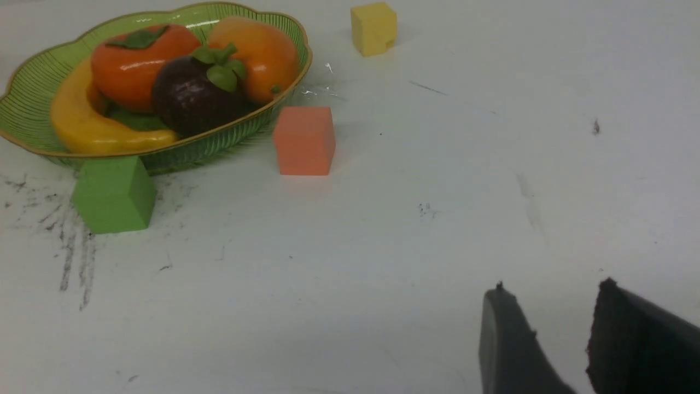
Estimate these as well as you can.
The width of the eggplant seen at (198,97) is 7.5 centimetres.
